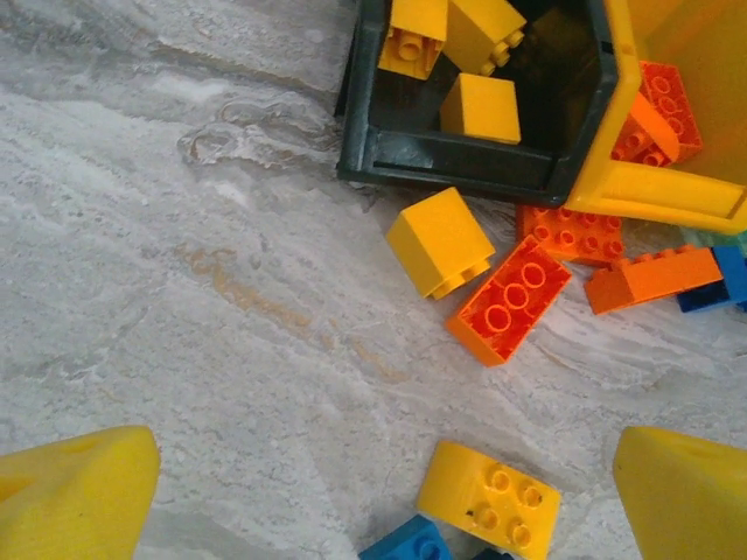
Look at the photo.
Discarding the one that sits lower in the picture, which of the orange brick seen at (x=510, y=300) or the blue brick seen at (x=409, y=543) is kept?

the orange brick

If a grasp were aimed at the exact centre of this view, on which side of the gripper would the yellow brick seen at (x=490, y=496) be, right or left?

right

Rotate this image 180 degrees: would the blue brick seen at (x=409, y=543) then appear lower than the orange brick seen at (x=510, y=300)?

no

